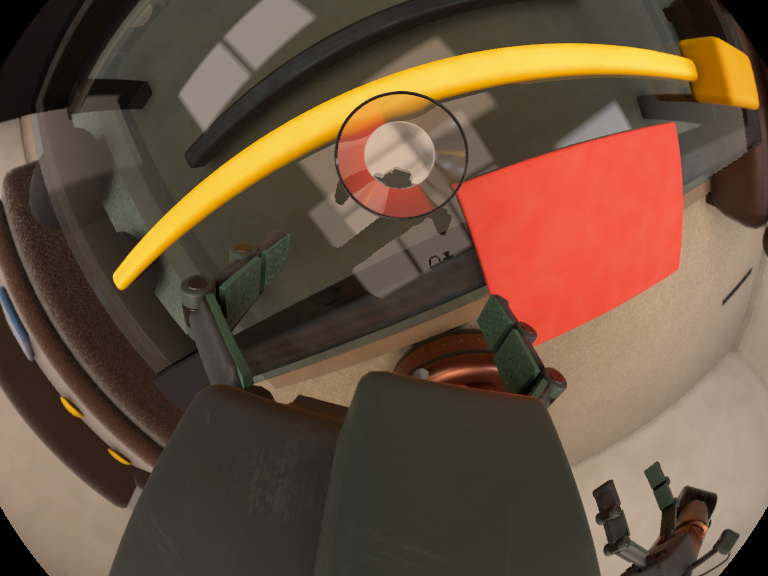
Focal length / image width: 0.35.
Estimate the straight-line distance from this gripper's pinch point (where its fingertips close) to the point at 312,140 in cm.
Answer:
14.0

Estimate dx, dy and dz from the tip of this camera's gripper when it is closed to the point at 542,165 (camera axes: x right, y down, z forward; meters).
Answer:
(0.152, -0.116, 0.039)

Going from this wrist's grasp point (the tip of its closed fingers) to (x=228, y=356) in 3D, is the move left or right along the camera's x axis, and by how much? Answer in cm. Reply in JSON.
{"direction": "left", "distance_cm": 5.1}

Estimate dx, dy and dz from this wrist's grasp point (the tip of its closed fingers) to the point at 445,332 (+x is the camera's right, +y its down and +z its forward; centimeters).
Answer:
(20.0, 15.3, 68.7)

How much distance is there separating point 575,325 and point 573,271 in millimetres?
90

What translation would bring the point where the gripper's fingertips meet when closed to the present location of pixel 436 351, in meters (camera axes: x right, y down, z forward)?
(0.160, 0.203, 0.632)

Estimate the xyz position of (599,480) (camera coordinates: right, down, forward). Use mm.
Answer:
(1918, 1713, 1358)

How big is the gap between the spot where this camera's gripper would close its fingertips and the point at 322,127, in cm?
14.2

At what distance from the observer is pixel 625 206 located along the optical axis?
0.712 feet

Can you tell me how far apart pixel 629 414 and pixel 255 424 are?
8.138 ft

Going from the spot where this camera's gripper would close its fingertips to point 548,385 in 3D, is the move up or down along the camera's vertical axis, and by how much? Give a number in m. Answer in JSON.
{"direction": "down", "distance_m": 0.051}

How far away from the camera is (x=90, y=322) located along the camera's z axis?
66.2cm

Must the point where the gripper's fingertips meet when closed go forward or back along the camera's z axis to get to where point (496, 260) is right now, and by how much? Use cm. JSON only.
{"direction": "forward", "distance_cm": 9.2}

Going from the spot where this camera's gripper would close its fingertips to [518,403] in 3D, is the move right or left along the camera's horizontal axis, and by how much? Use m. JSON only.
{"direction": "right", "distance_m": 0.016}

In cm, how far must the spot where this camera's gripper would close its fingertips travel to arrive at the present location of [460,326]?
76.6

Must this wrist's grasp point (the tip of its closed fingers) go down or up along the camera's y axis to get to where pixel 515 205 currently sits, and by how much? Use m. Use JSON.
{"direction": "up", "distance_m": 0.077}

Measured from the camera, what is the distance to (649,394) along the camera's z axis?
1.16 meters

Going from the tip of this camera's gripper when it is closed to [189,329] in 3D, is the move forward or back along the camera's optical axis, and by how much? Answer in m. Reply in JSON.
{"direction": "back", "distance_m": 0.080}

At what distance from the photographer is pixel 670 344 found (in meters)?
0.93

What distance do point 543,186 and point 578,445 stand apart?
2241 mm
